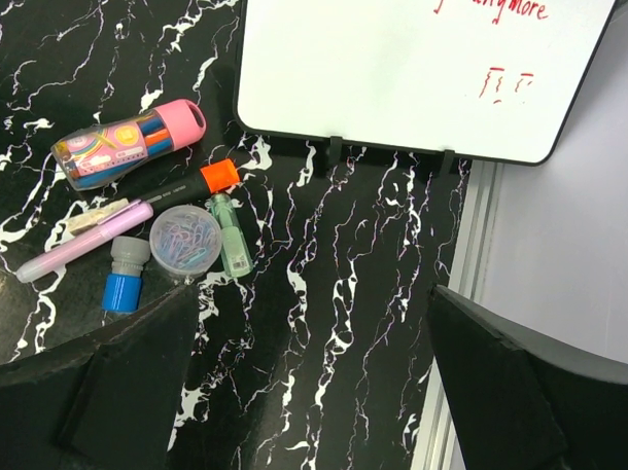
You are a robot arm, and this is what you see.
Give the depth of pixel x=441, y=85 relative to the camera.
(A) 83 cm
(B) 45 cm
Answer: (B) 45 cm
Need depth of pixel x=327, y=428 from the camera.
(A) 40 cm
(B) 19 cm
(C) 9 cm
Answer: (A) 40 cm
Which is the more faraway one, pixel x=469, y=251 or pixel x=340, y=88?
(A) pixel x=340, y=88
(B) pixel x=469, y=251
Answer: (B) pixel x=469, y=251
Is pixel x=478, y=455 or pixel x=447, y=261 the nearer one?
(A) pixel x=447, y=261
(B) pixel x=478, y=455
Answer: (B) pixel x=478, y=455
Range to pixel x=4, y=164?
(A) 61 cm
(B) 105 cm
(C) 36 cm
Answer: (C) 36 cm
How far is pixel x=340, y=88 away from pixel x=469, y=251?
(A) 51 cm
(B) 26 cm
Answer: (B) 26 cm
